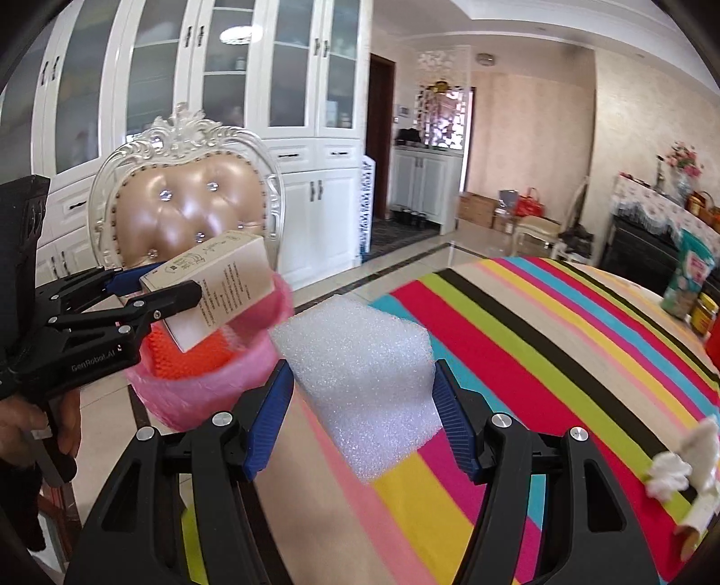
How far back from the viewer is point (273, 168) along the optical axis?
0.696 m

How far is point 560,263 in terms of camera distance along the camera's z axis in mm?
591

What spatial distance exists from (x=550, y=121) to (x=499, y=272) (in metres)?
3.791

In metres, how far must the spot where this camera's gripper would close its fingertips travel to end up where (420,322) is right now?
0.237

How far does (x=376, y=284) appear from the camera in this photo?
204.7 centimetres

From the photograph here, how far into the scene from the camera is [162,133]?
0.451 meters

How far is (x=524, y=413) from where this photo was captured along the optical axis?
22.7 cm

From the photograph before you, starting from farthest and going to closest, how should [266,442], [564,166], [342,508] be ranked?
1. [564,166]
2. [342,508]
3. [266,442]

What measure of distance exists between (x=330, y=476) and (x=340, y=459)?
0.017 meters

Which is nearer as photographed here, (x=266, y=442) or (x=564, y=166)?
(x=266, y=442)

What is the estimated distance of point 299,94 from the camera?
49.06 inches

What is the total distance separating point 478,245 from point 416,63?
2.539 metres

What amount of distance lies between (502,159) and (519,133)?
0.493 metres

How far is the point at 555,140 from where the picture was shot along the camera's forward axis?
2.592m

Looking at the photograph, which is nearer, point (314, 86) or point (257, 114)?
point (257, 114)

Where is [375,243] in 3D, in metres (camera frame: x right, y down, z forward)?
(0.125, -0.530, 2.686)

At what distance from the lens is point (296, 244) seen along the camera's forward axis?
172.2cm

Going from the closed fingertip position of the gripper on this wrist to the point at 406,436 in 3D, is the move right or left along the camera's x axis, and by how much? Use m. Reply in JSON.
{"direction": "right", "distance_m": 0.019}

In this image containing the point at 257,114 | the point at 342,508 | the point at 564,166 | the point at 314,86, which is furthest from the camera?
the point at 564,166

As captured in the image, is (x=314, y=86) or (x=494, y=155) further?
(x=494, y=155)

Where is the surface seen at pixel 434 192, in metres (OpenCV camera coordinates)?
(0.825, -1.204, 2.973)

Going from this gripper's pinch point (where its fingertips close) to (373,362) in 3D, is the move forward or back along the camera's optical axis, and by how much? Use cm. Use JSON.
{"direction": "back", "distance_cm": 1.9}

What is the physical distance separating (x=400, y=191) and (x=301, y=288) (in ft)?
6.773

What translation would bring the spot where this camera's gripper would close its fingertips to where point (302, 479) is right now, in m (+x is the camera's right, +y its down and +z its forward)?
(-0.046, 0.100, 0.043)

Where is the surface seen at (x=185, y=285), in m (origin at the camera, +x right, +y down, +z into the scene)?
(-0.114, -0.008, 0.153)

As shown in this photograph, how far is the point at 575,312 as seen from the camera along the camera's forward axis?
39.4 centimetres

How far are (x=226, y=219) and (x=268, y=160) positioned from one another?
8.60 inches
